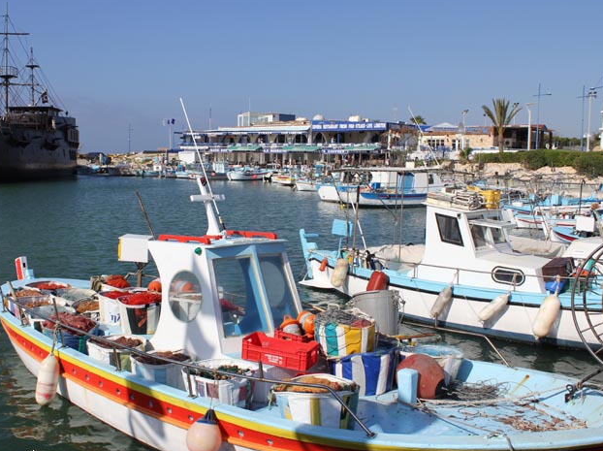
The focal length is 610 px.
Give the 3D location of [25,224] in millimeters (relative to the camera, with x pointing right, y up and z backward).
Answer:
(-16678, 57, -36739)

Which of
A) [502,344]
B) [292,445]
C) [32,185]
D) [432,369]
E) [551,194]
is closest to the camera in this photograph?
[292,445]

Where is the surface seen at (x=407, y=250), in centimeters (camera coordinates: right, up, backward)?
(342, -81, -1972)

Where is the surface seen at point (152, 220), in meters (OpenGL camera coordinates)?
(-10.10, 0.33, -41.33)

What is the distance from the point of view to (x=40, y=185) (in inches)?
2955

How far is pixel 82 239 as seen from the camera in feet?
102

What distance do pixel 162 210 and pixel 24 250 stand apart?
72.5ft

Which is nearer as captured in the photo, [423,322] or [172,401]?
[172,401]

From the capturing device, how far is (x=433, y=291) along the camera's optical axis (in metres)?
16.4

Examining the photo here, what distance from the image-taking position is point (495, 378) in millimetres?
9124

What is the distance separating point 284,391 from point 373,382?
162 centimetres

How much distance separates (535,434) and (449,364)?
229 centimetres

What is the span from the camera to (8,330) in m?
12.4

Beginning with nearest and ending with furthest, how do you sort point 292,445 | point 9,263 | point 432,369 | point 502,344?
point 292,445, point 432,369, point 502,344, point 9,263

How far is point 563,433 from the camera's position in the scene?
6796 mm

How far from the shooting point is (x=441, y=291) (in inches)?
635

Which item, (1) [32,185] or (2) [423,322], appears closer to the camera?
(2) [423,322]

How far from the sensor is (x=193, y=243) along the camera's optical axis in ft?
29.8

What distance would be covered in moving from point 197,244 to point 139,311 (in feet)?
7.53

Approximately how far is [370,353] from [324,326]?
746 mm

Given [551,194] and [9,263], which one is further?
[551,194]

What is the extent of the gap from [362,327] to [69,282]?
29.6 feet

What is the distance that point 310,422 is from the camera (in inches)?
284
